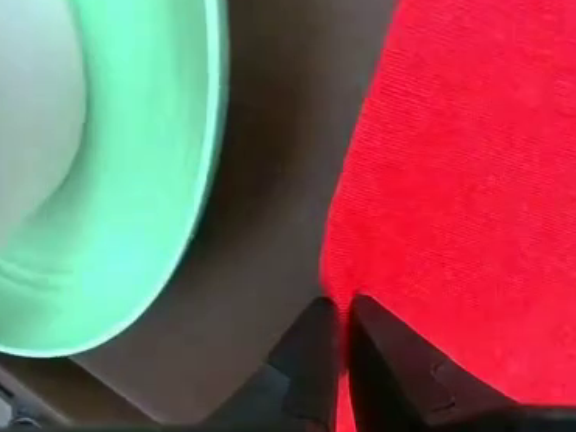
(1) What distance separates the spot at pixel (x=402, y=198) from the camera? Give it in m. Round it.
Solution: 0.11 metres
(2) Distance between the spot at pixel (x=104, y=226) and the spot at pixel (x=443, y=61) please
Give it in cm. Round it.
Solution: 16 centimetres
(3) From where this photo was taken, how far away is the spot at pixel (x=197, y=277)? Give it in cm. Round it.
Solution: 21 centimetres
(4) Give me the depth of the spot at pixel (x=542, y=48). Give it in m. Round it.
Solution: 0.10 metres
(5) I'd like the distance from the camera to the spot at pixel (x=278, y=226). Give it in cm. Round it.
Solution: 19 centimetres
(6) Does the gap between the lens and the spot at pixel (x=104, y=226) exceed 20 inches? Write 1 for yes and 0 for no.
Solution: 0
